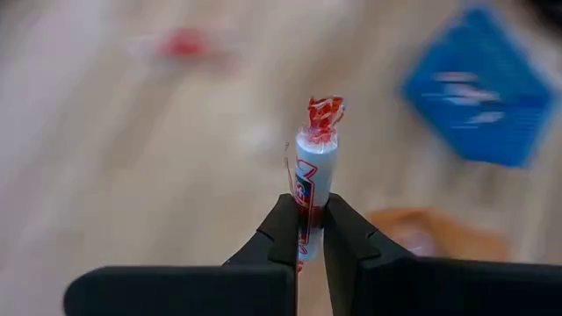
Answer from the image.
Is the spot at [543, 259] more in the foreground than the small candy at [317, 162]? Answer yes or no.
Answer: no
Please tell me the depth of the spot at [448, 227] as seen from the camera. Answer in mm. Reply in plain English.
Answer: Around 277 mm.
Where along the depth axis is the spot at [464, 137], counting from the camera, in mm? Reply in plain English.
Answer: Somewhere near 317 mm.
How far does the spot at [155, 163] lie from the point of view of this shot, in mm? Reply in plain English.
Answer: 243 mm.
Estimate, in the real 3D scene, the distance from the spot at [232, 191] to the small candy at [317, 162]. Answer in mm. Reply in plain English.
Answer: ~189 mm
